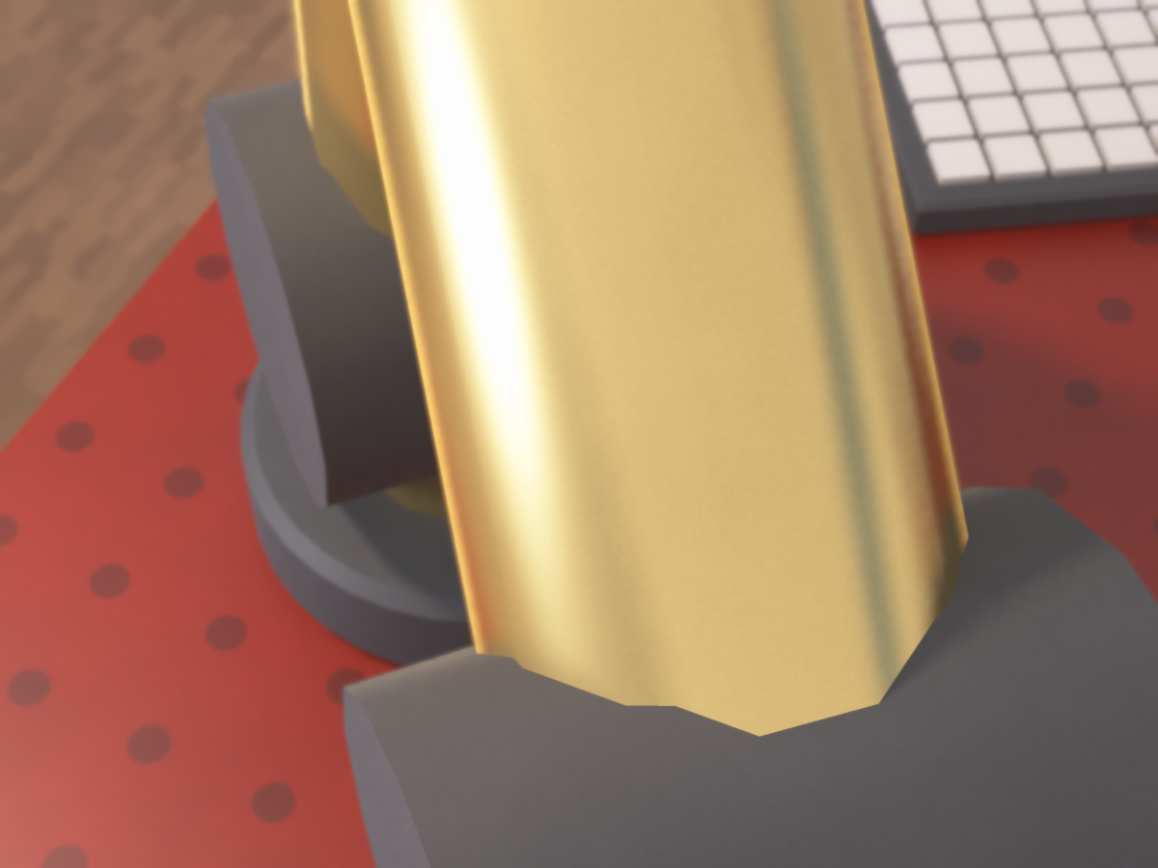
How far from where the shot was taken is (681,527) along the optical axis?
24.5cm

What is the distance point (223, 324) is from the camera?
560 millimetres

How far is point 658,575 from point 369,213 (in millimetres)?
169

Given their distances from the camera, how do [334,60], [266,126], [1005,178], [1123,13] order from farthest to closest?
[1123,13], [1005,178], [266,126], [334,60]

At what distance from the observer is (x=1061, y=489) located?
532 millimetres

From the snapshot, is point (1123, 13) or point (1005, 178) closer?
point (1005, 178)

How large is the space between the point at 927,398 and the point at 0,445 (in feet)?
3.634

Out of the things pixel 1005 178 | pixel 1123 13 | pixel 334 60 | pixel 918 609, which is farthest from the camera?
pixel 1123 13

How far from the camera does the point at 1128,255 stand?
590 mm

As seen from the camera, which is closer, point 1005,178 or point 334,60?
point 334,60

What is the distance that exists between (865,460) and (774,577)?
21mm

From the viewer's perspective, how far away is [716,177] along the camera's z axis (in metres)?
0.245

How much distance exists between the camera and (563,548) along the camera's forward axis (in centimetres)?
25.1

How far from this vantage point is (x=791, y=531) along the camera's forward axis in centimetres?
24.6

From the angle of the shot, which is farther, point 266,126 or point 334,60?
point 266,126

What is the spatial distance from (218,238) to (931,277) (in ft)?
0.750

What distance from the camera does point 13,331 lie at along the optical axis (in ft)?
4.393

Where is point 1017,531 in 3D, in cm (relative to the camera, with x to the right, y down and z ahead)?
(6.6, 1.5, 27.3)

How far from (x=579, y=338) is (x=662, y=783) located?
61mm

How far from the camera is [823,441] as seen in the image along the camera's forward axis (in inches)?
9.72

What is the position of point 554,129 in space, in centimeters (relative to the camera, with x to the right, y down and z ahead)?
(-0.3, -4.1, 24.6)

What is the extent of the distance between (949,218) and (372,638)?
0.238 meters

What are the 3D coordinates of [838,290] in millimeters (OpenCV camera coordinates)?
(36, -20, 252)
